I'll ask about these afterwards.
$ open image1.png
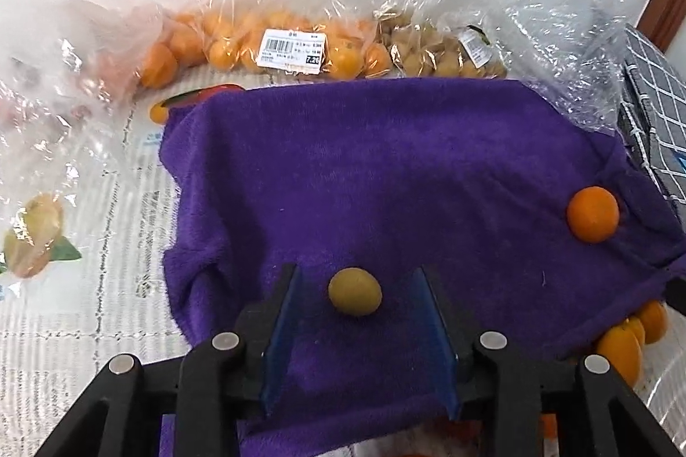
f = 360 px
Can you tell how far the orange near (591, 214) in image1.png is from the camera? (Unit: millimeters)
Around 204 millimeters.
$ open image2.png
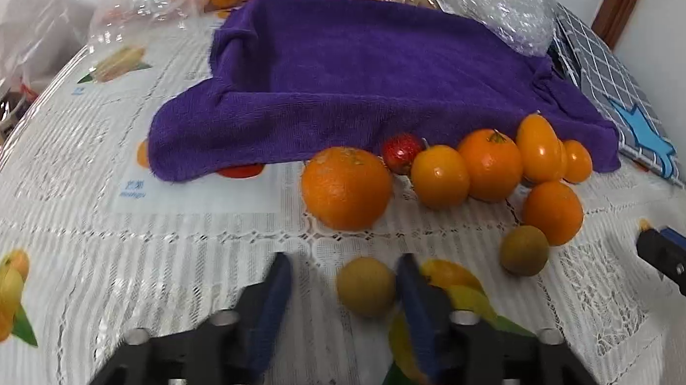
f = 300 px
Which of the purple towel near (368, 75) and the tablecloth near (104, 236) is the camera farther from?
The purple towel, it's more distant.
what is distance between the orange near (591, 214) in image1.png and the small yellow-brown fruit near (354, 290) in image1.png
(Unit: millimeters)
That's roughly 167 millimeters.
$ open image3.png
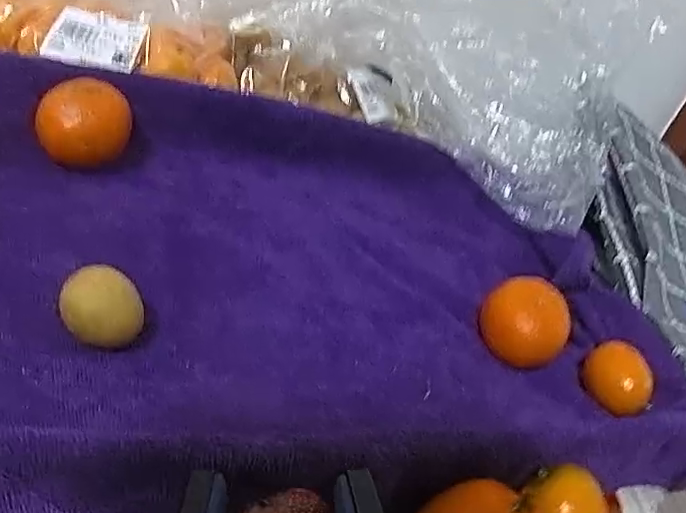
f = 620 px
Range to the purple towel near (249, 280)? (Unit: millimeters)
The camera is 234 millimeters from the purple towel near (249, 280).
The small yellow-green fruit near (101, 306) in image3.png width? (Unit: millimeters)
Something like 24 millimeters.
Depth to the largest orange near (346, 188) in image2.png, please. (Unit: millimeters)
Estimated at 126 millimeters.
